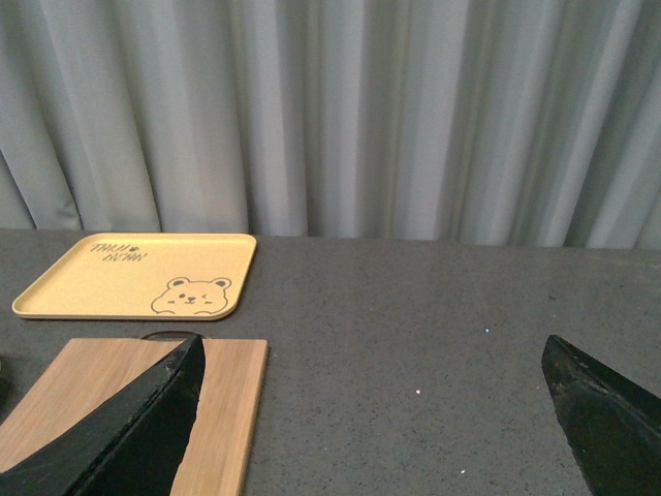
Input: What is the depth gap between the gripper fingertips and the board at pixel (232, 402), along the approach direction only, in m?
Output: Still 0.201 m.
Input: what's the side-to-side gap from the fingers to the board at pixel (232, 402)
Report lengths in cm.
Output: Around 10.6 cm left.
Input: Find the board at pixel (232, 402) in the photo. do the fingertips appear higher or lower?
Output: The fingertips are higher in the photo.
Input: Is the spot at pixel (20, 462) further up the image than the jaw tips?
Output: No.
